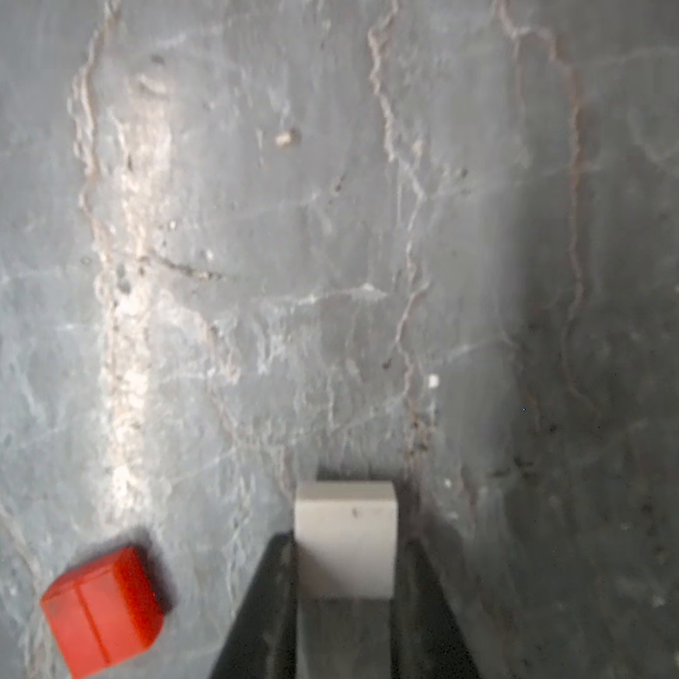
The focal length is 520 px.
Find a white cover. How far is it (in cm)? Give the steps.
Position in the image: (345, 526)
Opposite edges: (294, 539), (399, 541)
Size in pixels = sqrt((399 - 294)^2 + (541 - 539)^2) = 105 px
Physical size ≈ 1.8 cm
Distance = focal length * physical size / size in pixels = 520 * 1.8 / 105 = 8.9 cm
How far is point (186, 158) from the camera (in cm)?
10.0
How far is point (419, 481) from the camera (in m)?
0.10
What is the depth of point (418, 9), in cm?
9.9
